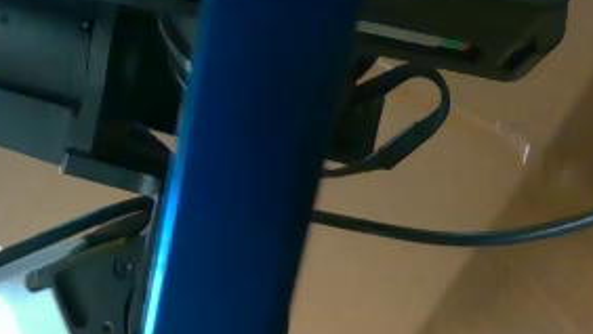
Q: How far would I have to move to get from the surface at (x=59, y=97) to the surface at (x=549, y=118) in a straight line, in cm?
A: 65.3
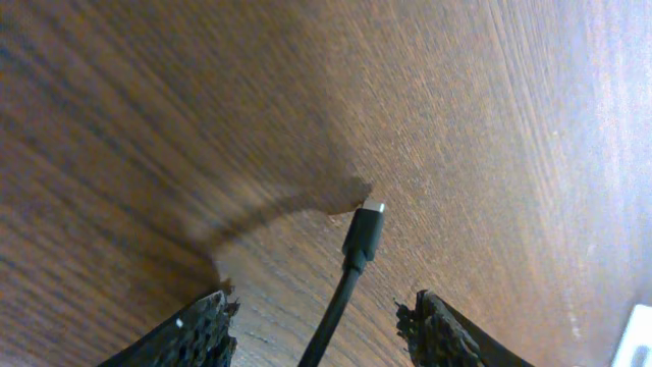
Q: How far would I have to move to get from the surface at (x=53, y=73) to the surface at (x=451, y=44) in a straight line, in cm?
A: 14.7
